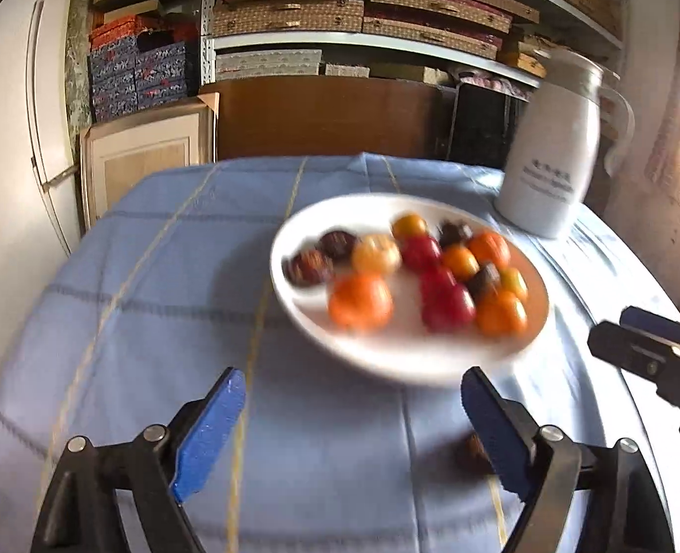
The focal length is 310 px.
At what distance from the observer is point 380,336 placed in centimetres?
22.3

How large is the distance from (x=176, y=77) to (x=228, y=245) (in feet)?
3.587

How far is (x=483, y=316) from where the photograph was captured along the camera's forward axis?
0.218m

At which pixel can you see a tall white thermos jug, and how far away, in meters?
(554,163), 0.327 meters

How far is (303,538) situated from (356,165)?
532mm

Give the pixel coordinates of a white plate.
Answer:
[308,312]

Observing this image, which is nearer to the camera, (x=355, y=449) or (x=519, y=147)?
(x=355, y=449)

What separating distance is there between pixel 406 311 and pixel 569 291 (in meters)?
0.230

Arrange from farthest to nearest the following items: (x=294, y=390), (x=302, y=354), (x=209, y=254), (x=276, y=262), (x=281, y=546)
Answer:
(x=209, y=254)
(x=276, y=262)
(x=302, y=354)
(x=294, y=390)
(x=281, y=546)

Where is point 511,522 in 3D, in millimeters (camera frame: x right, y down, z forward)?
(104, 150, 118)

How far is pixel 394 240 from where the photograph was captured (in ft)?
1.062

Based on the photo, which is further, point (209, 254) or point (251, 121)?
point (251, 121)

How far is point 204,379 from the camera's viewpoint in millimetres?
194

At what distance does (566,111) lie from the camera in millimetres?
289

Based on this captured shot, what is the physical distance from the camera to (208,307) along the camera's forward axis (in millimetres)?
247

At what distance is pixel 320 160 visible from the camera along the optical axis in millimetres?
532

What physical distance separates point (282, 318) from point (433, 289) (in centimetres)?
12.2

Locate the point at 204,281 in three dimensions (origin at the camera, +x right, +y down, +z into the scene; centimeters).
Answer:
(-13.1, 0.4, 27.3)

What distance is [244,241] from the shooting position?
32.7 cm
